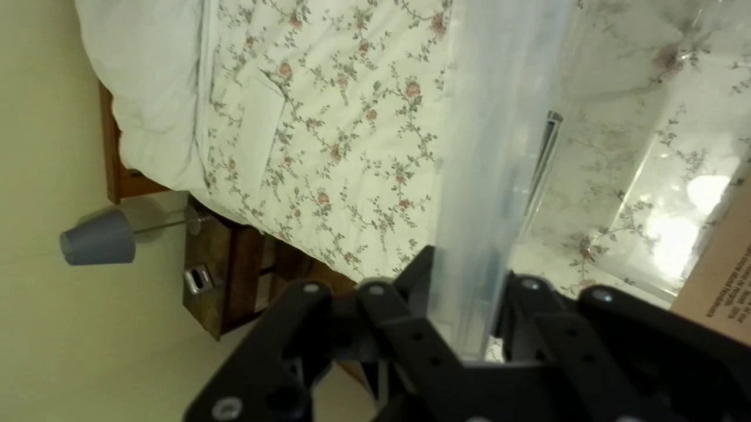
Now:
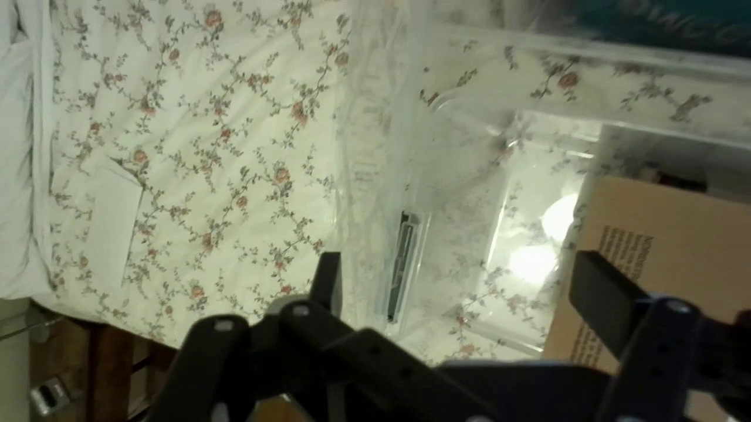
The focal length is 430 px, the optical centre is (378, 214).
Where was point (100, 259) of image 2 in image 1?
[245, 163]
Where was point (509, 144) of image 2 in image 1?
[680, 58]
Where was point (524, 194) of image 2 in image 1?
[687, 118]
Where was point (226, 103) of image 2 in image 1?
[368, 16]
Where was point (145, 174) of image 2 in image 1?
[288, 87]
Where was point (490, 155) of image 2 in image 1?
[653, 71]
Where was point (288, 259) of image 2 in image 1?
[409, 174]
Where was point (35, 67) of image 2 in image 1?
out of view
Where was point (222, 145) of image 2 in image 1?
[359, 58]
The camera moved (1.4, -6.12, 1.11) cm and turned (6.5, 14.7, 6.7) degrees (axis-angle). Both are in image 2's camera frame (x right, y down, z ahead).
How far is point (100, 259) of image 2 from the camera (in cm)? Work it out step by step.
In image 1: (245, 163)
Lens distortion: small
With the camera's turn undone = (245, 163) rotated by (-6.5, -14.7, -6.7) degrees = (109, 234)
Parallax in y = 234 - 259 = -25 px
Pixels from centre = 234 - 214 = 20 px
Depth = (focal length * move down - pixels from centre * move ahead) / parallax = (430 * (-6.12) - 20 * 1.11) / (-25) = (-2631.6 - 22.2) / (-25) = -2653.8 / (-25) = 106.2 cm
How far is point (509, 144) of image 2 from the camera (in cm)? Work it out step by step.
In image 1: (680, 58)
Lens distortion: small
With the camera's turn undone = (680, 58) rotated by (-6.5, -14.7, -6.7) degrees = (517, 104)
Parallax in y = 104 - 144 = -40 px
Pixels from centre = 104 - 214 = -110 px
Depth = (focal length * move down - pixels from centre * move ahead) / parallax = (430 * (-6.12) - (-110) * 1.11) / (-40) = (-2631.6 - (-122.1)) / (-40) = -2509.5 / (-40) = 62.7 cm
